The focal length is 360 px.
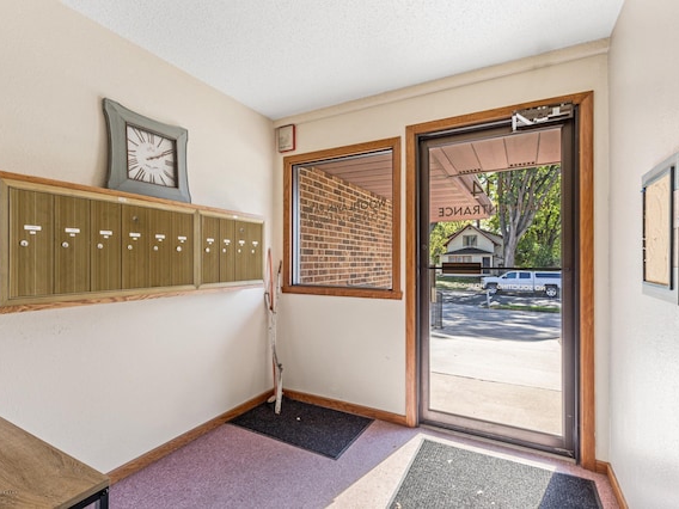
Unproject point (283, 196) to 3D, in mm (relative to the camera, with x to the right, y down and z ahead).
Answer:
(-503, -522, 3253)

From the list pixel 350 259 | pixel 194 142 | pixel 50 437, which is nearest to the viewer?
pixel 50 437

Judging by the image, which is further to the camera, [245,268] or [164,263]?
[245,268]

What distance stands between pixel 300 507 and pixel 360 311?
4.62ft

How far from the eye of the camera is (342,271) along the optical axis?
3.37 metres

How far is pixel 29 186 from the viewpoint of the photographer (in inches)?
58.8

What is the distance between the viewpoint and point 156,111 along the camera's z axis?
2.25 metres

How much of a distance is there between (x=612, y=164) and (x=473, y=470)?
1963mm

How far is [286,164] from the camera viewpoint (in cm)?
326

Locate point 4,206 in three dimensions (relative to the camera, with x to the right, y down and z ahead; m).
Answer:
(-1.34, -0.19, 1.41)

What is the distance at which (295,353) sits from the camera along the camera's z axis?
3.19 metres

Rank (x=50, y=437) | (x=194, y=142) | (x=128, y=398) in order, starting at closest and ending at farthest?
(x=50, y=437), (x=128, y=398), (x=194, y=142)

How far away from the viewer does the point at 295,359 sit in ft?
10.5

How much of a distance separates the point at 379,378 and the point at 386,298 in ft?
2.07

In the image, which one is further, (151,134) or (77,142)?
(151,134)

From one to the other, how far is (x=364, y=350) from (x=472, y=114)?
192 cm

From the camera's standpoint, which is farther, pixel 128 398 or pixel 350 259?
pixel 350 259

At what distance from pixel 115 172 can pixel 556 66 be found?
8.88 feet

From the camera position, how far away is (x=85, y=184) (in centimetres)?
187

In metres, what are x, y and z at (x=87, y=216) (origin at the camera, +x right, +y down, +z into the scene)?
(-1.21, -0.18, 1.70)

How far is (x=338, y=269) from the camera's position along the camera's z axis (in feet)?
11.1

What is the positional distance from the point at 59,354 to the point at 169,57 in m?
1.84

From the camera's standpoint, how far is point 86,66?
74.4 inches
